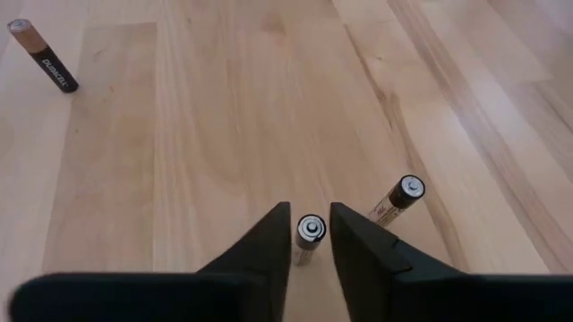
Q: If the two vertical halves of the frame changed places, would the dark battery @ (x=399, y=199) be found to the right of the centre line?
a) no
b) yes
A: a)
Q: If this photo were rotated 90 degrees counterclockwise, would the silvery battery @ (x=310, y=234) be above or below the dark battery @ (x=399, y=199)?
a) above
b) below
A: b)
